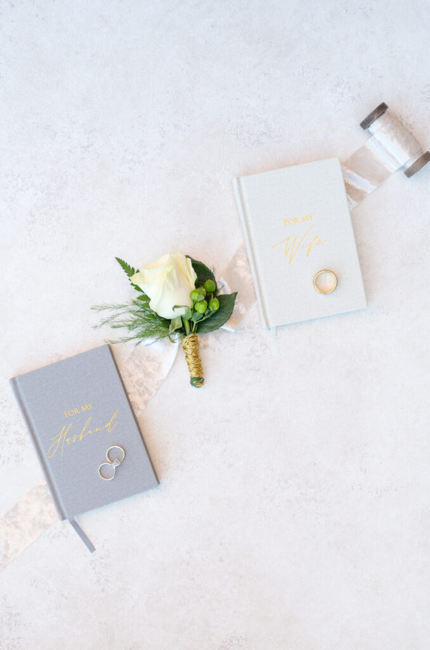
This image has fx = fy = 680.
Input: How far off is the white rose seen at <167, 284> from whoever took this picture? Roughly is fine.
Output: 0.55 m
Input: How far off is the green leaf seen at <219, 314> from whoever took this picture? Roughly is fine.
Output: 0.59 m
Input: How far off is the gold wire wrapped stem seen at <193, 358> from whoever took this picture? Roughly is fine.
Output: 0.60 m
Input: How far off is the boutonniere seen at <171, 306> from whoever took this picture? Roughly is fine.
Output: 0.56 m
